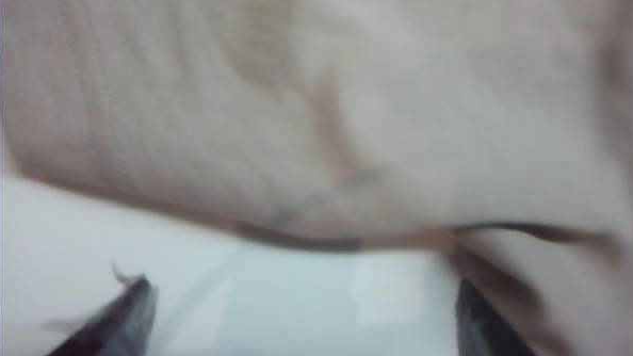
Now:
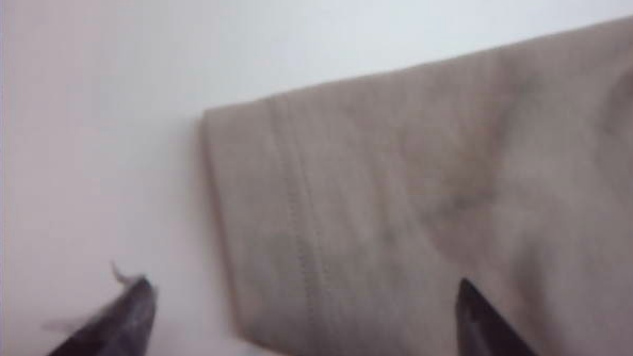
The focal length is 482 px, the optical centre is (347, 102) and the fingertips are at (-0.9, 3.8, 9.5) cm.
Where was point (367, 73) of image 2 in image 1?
out of view
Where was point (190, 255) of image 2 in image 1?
out of view
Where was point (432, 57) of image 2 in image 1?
out of view
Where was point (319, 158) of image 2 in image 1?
out of view
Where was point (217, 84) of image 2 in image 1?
out of view
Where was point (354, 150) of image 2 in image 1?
out of view
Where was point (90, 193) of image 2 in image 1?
out of view
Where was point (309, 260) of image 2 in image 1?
[89, 83]
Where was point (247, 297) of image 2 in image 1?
[17, 124]
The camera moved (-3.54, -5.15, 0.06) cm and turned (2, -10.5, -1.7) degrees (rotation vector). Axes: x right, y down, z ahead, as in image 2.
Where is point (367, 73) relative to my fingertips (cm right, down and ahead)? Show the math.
In image 1: out of view, so can't triangulate
Depth by eye ≈ 16.4 cm
Right of the camera = (x - centre x) · depth / focal length = (367 - 347) · 16.4 / 482 = 0.7 cm
Down from the camera = (y - centre y) · depth / focal length = (73 - 102) · 16.4 / 482 = -1.0 cm
From the fingertips = (right, down, depth) - fingertips = (0.7, -1.0, 16.4) - (-0.9, 3.8, 9.5) = (1.6, -4.8, 6.9) cm
Would closing now pinch that exact spot? no
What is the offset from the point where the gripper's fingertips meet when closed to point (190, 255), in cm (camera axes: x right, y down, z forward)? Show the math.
In image 1: out of view, so can't triangulate
Depth by eye ≈ 14.8 cm
Right of the camera = (x - centre x) · depth / focal length = (190 - 347) · 14.8 / 482 = -4.8 cm
Down from the camera = (y - centre y) · depth / focal length = (255 - 102) · 14.8 / 482 = 4.7 cm
From the fingertips = (right, down, depth) - fingertips = (-4.8, 4.7, 14.8) - (-0.9, 3.8, 9.5) = (-3.9, 0.9, 5.3) cm
Would closing now pinch that exact spot? no
